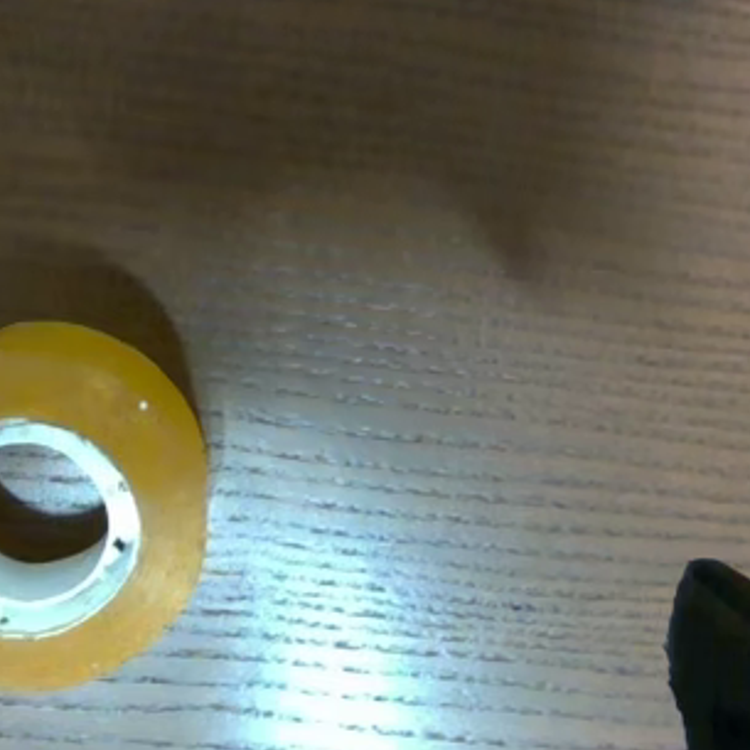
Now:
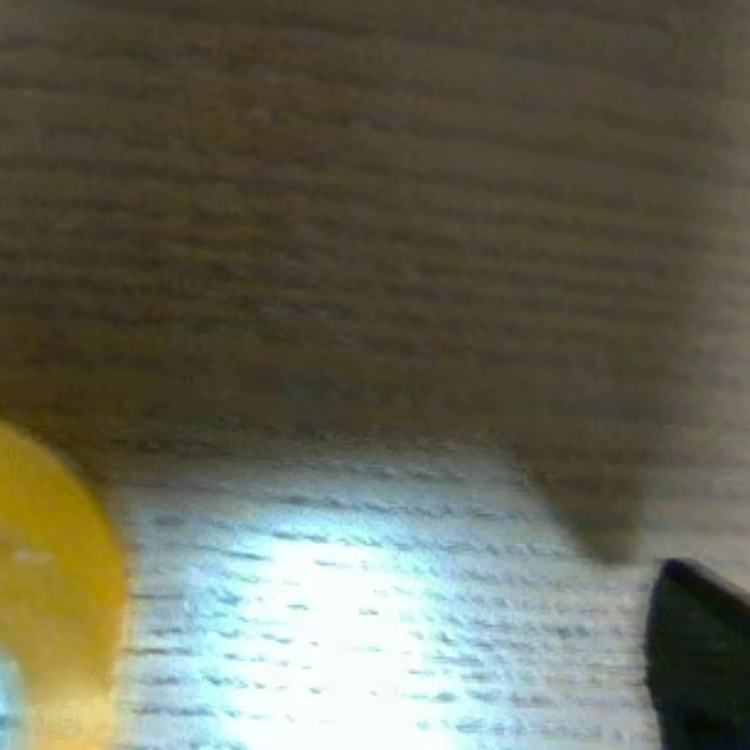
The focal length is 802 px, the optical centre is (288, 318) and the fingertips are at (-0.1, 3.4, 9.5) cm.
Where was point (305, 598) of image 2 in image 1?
[332, 578]
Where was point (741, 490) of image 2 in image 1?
[641, 508]
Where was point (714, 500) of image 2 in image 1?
[623, 514]
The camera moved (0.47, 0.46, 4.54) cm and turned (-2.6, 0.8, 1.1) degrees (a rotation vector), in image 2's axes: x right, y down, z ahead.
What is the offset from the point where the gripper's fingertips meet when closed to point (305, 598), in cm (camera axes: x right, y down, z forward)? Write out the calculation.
In image 1: (332, 578)
Lens distortion: small
Without the rotation = (332, 578) rotated by (2.6, -0.8, -1.1) degrees = (325, 537)
Parallax in y = 537 - 598 = -61 px
Pixels from centre = 537 - 318 = 219 px
Depth = (focal length × move down - pixels from centre × move ahead) / parallax = (802 × 0.46 - 219 × 4.54) / (-61) = (368.92 - 994.26) / (-61) = -625.34 / (-61) = 10.3 cm
Right of the camera = (x - centre x) × depth / focal length = (305 - 288) × 10.3 / 802 = 0.2 cm
Down from the camera = (y - centre y) × depth / focal length = (598 - 318) × 10.3 / 802 = 3.6 cm
Offset = (right, down, depth) - fingertips = (0.2, 3.6, 10.3) - (-0.1, 3.4, 9.5) = (0.3, 0.2, 0.8) cm
Between the fingers? maybe
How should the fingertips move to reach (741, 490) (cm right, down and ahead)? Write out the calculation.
In image 1: (641, 508)
Lens distortion: small
Without the rotation = (641, 508) rotated by (2.6, -0.8, -1.1) degrees = (628, 462)
Parallax in x = 628 - 741 = -113 px
Pixels from centre = 628 - 288 = 340 px
Depth = (focal length × move right - pixels from centre × move ahead) / parallax = (802 × 0.47 - 340 × 4.54) / (-113) = (376.94 - 1543.6) / (-113) = -1166.66 / (-113) = 10.3 cm
Right of the camera = (x - centre x) × depth / focal length = (741 - 288) × 10.3 / 802 = 5.8 cm
Down from the camera = (y - centre y) × depth / focal length = (490 - 318) × 10.3 / 802 = 2.2 cm
Offset = (right, down, depth) - fingertips = (5.8, 2.2, 10.3) - (-0.1, 3.4, 9.5) = (5.9, -1.2, 0.8) cm
Between the fingers? no
